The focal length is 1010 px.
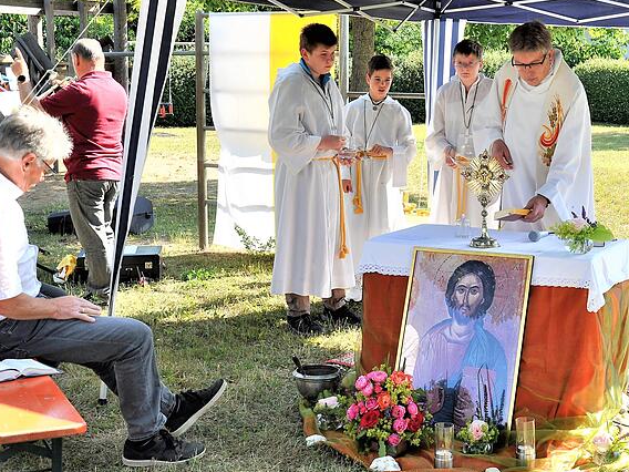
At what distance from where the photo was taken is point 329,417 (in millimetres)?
4982

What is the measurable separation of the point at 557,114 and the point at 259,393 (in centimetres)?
222

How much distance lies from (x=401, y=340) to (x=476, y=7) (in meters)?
3.82

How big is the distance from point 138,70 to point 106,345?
1.49 metres

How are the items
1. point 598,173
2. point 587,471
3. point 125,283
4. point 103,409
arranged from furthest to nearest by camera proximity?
point 598,173, point 125,283, point 103,409, point 587,471

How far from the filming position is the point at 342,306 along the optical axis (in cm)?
712

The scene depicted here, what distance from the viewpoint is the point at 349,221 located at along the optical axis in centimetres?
745

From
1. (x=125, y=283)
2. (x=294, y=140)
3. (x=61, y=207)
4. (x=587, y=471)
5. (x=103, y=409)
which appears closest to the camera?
(x=587, y=471)

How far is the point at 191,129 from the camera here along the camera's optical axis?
24.6 m

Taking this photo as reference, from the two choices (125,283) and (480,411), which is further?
(125,283)

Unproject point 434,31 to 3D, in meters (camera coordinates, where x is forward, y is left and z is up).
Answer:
(8.15, -0.96, 1.64)

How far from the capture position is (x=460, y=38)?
843 centimetres

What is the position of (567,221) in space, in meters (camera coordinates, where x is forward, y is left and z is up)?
(4.91, -1.23, 0.07)

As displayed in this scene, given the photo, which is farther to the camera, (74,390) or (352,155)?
(352,155)

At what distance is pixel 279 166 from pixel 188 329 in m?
1.26

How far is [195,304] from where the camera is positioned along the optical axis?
7601 mm

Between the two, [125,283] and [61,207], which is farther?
[61,207]

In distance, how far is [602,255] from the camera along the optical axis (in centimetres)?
461

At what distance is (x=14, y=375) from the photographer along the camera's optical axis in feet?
12.9

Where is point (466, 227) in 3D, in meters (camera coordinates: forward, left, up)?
(5.40, -0.81, 0.04)

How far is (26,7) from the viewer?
478 inches

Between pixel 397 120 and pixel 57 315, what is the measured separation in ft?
13.1

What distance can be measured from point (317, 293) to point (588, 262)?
2.63 m
